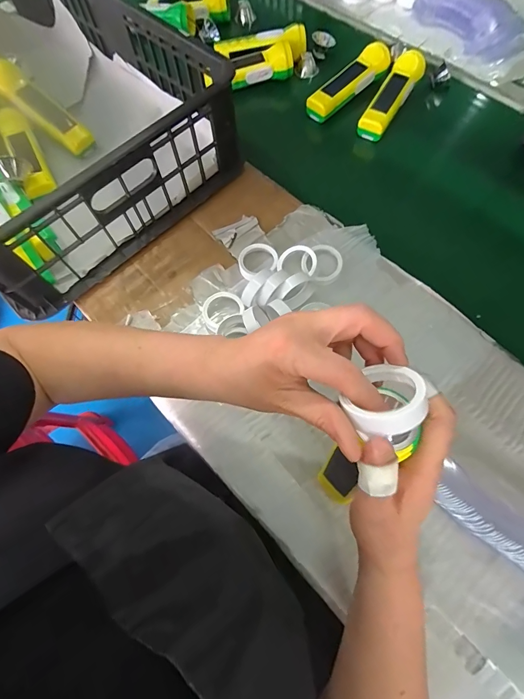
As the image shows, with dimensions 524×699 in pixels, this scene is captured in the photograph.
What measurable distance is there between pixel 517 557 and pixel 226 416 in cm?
31.3

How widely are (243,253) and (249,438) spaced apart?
0.24 meters

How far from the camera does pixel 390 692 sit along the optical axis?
0.760ft

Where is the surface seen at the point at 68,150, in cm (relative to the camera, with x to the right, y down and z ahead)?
(-30.1, -30.9, 52.6)

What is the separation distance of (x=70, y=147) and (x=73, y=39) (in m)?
0.33

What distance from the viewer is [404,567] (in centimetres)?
24.1

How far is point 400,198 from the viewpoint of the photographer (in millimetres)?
648

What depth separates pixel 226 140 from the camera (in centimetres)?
47.4

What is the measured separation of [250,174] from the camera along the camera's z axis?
20.61 inches

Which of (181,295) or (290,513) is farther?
(181,295)

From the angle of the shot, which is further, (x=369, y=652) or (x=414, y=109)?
(x=414, y=109)

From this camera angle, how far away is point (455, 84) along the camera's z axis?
599 mm

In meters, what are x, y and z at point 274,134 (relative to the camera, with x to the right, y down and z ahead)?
(0.027, -0.470, 0.743)

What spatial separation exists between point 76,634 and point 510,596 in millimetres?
371

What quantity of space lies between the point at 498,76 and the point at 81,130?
2.362 feet

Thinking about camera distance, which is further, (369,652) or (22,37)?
(22,37)

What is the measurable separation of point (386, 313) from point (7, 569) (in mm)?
418

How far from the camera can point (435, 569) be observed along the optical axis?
32.6cm

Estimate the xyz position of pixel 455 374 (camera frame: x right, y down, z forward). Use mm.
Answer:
(225, 29, 395)

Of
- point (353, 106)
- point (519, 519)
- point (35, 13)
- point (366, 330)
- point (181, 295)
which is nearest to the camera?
point (366, 330)

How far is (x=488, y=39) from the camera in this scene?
61.3 cm

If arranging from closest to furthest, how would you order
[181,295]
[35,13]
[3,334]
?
[3,334] < [181,295] < [35,13]

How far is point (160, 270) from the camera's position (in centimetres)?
47.2
